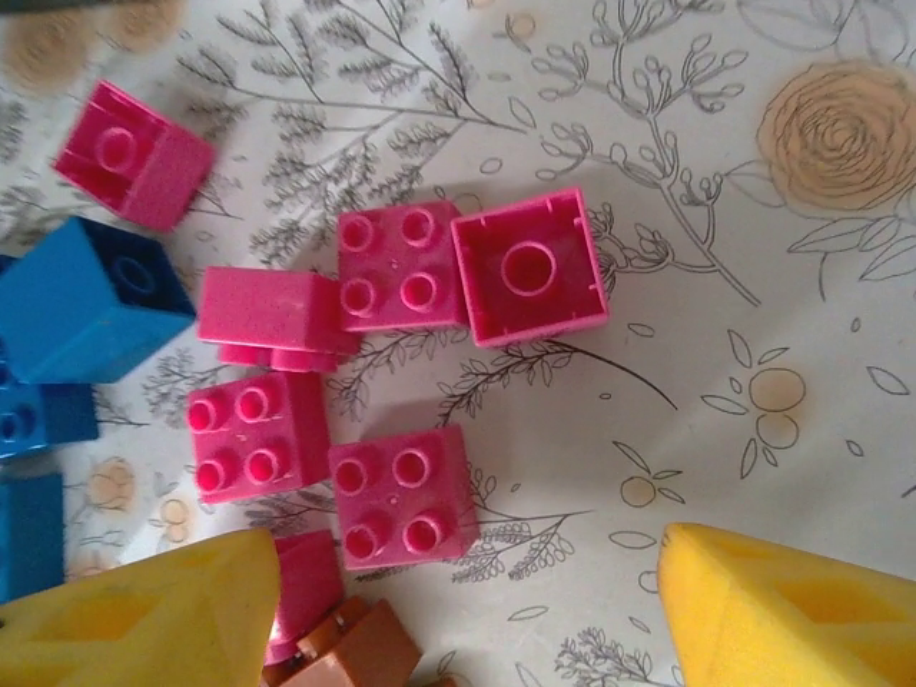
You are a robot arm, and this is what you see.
Input: Poking the magenta-pink lego at (132, 158) so it moves toward the image's vertical centre line: right or left side?
Output: left
Input: If I put my fingers on the right side of the pink brick at (402, 487), from the camera's view, are they between the pink brick at (402, 487) and the magenta-pink lego at (132, 158)?
Output: no
Input: Suppose a calibration error shifted a marker from the small blue plastic brick at (93, 301) to the pink brick at (402, 487). In which direction is the shift, left or right?
Output: right
Input: If a gradient fades the image to black at its top edge, which of the pink brick at (402, 487) or the magenta-pink lego at (132, 158) would be dimmed more?
Output: the magenta-pink lego
Input: In an unaltered print of this photo, which half, right or left, should you tell a friend to check for the small blue plastic brick at (93, 301)?
Output: left
